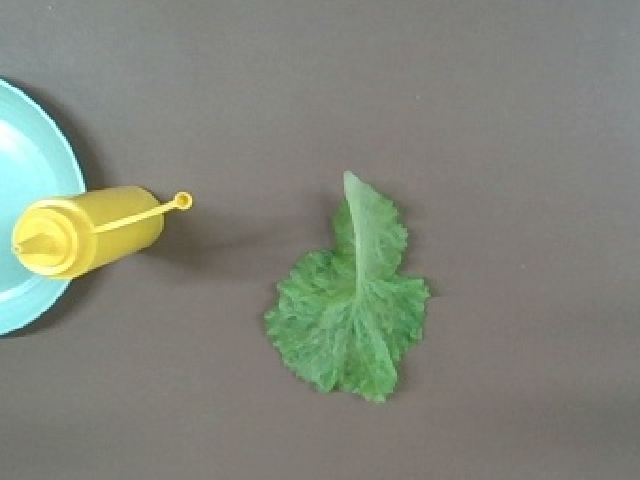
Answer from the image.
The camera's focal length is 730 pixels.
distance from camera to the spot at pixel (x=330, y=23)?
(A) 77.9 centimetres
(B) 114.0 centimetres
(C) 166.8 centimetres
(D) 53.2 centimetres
(D) 53.2 centimetres

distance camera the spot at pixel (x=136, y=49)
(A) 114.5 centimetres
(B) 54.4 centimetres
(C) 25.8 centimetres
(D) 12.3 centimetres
(B) 54.4 centimetres

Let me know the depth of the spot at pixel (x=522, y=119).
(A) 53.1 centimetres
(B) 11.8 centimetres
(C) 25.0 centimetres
(A) 53.1 centimetres

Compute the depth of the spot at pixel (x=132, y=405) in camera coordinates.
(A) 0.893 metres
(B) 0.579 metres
(B) 0.579 metres

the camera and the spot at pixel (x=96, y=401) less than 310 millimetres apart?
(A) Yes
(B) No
(B) No

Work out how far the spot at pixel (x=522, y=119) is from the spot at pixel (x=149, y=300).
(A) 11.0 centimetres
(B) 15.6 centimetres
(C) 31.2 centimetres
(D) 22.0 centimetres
(C) 31.2 centimetres

